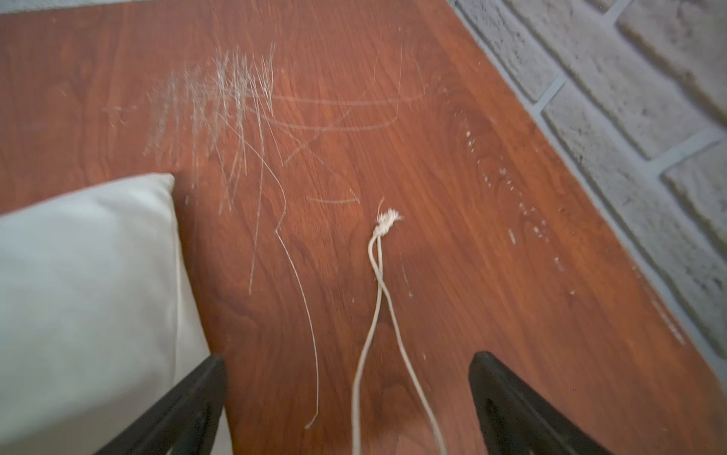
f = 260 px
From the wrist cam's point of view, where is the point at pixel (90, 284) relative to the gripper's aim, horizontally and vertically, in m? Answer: Left: 0.119 m; up: 0.013 m.
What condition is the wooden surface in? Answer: It is worn, with many pale scratches and scuff marks.
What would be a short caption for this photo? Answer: Knotted white cord on a scratched wooden surface
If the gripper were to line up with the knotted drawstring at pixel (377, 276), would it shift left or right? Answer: Right.
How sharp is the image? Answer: Slightly soft and blurry
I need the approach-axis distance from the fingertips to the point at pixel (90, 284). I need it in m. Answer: 0.028 m.
